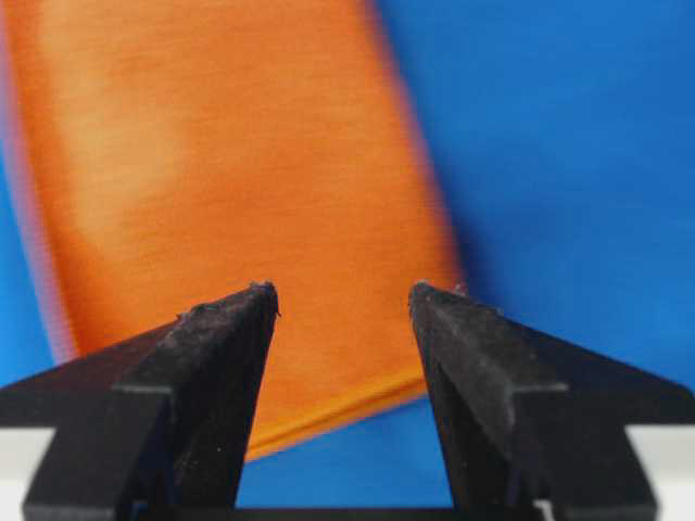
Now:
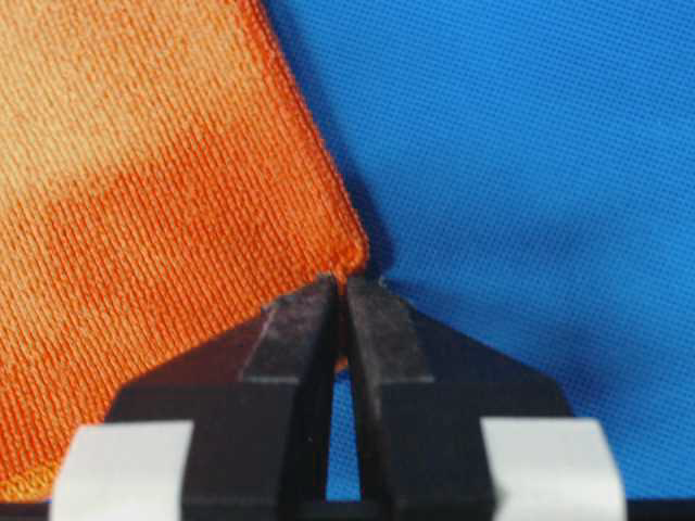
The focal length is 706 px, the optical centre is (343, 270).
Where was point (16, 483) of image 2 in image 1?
hidden
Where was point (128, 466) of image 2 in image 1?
on the gripper
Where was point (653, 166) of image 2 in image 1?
out of view
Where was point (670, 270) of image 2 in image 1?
out of view
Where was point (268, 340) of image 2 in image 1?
on the gripper
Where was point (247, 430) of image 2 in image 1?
on the gripper
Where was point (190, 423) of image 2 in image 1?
on the gripper
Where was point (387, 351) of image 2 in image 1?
on the gripper
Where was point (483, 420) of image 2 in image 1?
on the gripper
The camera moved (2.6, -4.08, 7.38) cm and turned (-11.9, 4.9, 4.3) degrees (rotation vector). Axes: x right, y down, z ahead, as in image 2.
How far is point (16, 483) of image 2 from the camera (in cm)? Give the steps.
Match in image 1: hidden, so can't triangulate
Depth by eye ≈ 16.8 cm
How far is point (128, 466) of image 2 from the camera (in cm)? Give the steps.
Match in image 1: it moves with the camera, so can't triangulate
Depth by eye ≈ 7.6 cm
